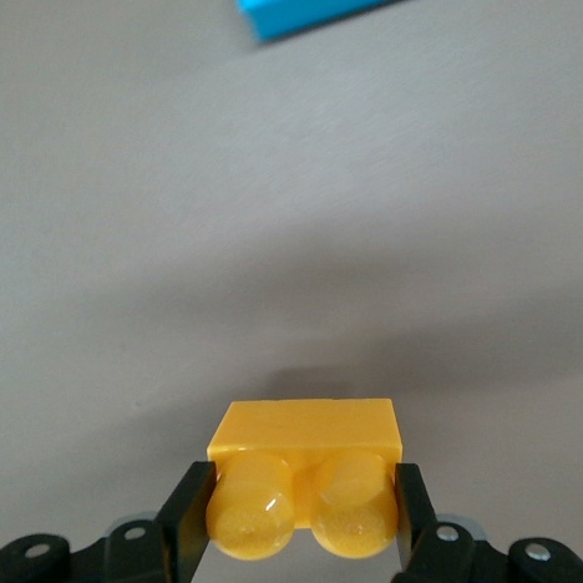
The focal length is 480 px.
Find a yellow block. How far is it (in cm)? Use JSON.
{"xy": [308, 461], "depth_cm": 15.9}
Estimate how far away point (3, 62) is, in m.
0.209
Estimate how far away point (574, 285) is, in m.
0.238
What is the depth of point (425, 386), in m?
0.249
